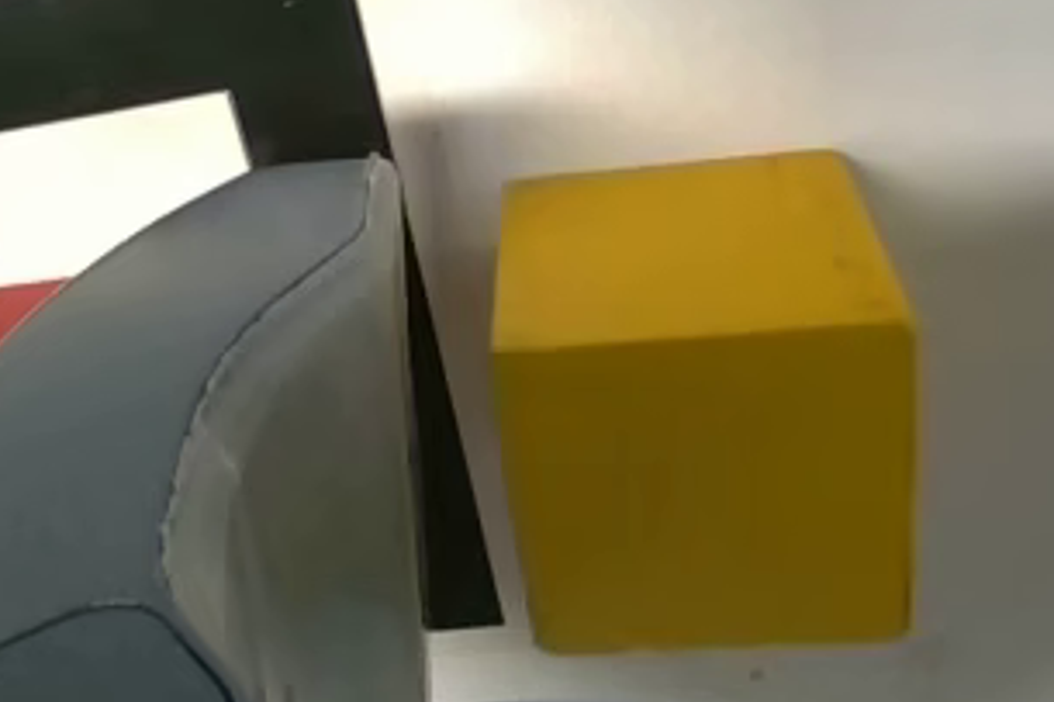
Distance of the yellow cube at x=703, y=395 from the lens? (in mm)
126
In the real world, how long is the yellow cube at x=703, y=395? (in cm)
5.5
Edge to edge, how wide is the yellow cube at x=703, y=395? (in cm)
3.9
